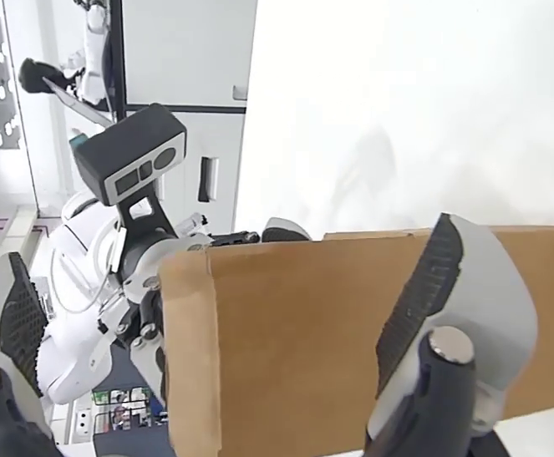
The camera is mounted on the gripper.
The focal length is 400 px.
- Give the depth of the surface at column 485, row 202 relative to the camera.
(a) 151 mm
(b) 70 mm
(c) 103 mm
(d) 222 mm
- d
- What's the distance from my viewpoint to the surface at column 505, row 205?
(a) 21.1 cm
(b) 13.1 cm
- a
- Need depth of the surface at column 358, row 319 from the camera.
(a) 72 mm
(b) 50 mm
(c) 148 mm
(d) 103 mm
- c
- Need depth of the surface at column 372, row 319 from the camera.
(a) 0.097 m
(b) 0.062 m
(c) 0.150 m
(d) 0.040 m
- c
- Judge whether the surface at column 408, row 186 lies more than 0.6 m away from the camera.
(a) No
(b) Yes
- a
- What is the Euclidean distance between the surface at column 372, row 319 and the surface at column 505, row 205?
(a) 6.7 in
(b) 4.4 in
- b
